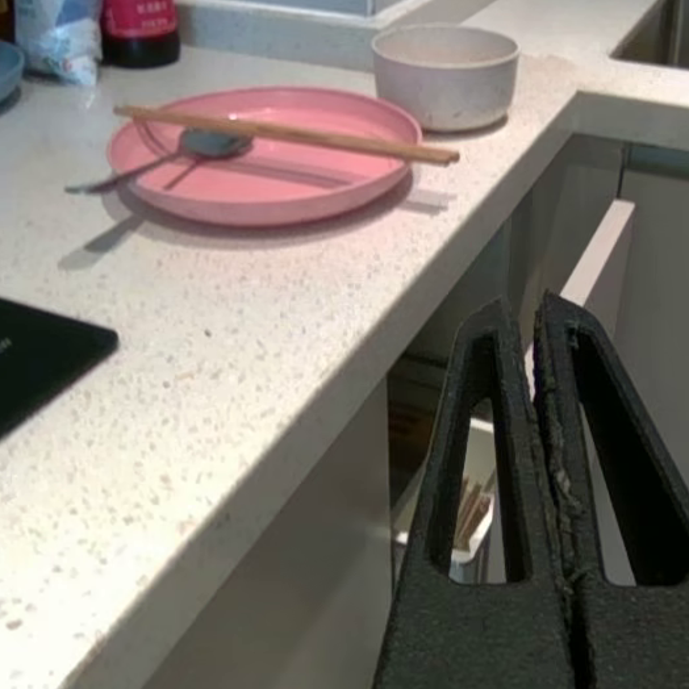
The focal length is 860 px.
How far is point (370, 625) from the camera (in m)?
0.627
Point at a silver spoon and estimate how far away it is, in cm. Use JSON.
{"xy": [154, 165], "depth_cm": 52.7}
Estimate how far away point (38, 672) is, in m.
0.271
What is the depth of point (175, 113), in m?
0.570
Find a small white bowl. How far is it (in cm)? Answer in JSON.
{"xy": [446, 75], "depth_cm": 61.3}
